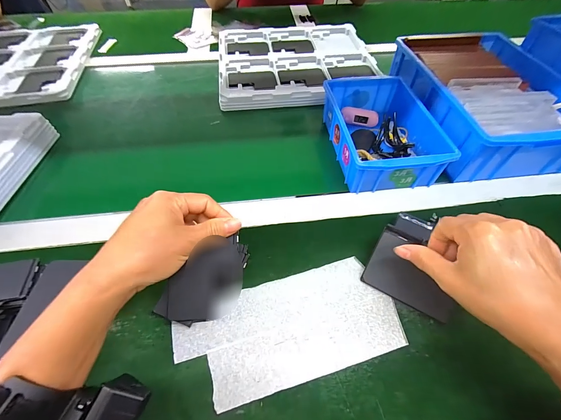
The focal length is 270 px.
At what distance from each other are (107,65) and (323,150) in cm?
47.1

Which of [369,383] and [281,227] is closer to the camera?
[369,383]

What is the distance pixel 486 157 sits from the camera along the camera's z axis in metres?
0.337

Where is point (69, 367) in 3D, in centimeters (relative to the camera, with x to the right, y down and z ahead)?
(-14.2, 10.6, 18.0)

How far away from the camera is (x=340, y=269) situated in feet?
0.985

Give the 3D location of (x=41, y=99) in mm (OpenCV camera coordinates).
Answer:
(-423, -195, 479)

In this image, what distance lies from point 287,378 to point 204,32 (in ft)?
2.426

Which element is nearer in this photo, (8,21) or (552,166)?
(552,166)

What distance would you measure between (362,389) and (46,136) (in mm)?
536

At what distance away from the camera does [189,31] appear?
65.6 centimetres

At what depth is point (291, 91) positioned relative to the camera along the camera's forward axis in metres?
0.479

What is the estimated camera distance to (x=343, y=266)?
30.2 cm

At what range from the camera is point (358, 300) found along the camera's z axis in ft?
0.914

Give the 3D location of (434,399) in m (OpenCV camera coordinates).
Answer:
(0.131, 0.161, 0.224)

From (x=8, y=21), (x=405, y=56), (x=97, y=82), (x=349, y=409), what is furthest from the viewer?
(x=8, y=21)

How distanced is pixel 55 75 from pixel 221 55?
31.9 cm

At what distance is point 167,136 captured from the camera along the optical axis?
45.4 cm

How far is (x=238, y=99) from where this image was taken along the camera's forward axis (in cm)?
47.1

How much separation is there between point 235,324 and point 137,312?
0.102m

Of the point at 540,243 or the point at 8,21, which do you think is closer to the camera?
the point at 540,243

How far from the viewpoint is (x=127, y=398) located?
18.7 cm

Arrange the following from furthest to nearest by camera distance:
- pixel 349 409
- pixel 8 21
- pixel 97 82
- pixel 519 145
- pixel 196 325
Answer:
pixel 8 21
pixel 97 82
pixel 519 145
pixel 196 325
pixel 349 409

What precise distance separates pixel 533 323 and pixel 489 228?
0.216 feet
